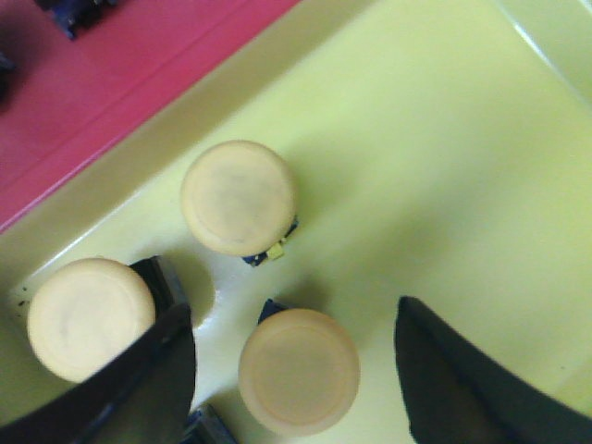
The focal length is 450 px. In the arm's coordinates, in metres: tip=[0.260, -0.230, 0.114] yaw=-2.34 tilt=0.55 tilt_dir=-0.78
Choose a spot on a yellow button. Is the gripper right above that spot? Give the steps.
Yellow button: pixel (299, 372)
Going straight down, the gripper lands at: (304, 328)
Gap right in the image ~ -0.002 m
Gap up in the image ~ -0.013 m
Image right, in the arm's axes = (cos(yaw), sin(yaw)) = (cos(-2.34), sin(-2.34)) = (-0.696, -0.718)
Image up, in the arm's axes = (-sin(yaw), cos(yaw)) = (0.718, -0.696)
Move = gap right * image right + gap up * image up = -0.002 * (-0.696, -0.718) + (-0.013) * (0.718, -0.696) = (-0.008, 0.010) m
Goal = tip + move = (0.260, -0.230) + (-0.008, 0.010) = (0.252, -0.220) m
Distance to move = sqrt((-0.008)**2 + 0.010**2) = 0.013 m
Lined up (within 0.02 m)? 0.013 < 0.02, so yes
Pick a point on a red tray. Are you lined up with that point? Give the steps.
Red tray: pixel (80, 94)
Going straight down, the gripper lands at: (304, 328)
Gap right in the image ~ -0.106 m
Gap up in the image ~ 0.111 m
Image right, in the arm's axes = (cos(yaw), sin(yaw)) = (cos(-2.34), sin(-2.34)) = (-0.696, -0.718)
Image up, in the arm's axes = (-sin(yaw), cos(yaw)) = (0.718, -0.696)
Move = gap right * image right + gap up * image up = -0.106 * (-0.696, -0.718) + 0.111 * (0.718, -0.696) = (0.153, -0.001) m
Goal = tip + move = (0.260, -0.230) + (0.153, -0.001) = (0.413, -0.231) m
Distance to move = sqrt(0.153**2 + (-0.001)**2) = 0.153 m
Lined up (within 0.02 m)? 0.153 >= 0.02, so no
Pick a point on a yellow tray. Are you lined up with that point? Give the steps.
Yellow tray: pixel (437, 147)
Going straight down, the gripper lands at: (304, 328)
Gap right in the image ~ 0.069 m
Gap up in the image ~ 0.082 m
Image right, in the arm's axes = (cos(yaw), sin(yaw)) = (cos(-2.34), sin(-2.34)) = (-0.696, -0.718)
Image up, in the arm's axes = (-sin(yaw), cos(yaw)) = (0.718, -0.696)
Move = gap right * image right + gap up * image up = 0.069 * (-0.696, -0.718) + 0.082 * (0.718, -0.696) = (0.011, -0.107) m
Goal = tip + move = (0.260, -0.230) + (0.011, -0.107) = (0.271, -0.337) m
Distance to move = sqrt(0.011**2 + (-0.107)**2) = 0.108 m
Lined up (within 0.02 m)? 0.108 >= 0.02, so no
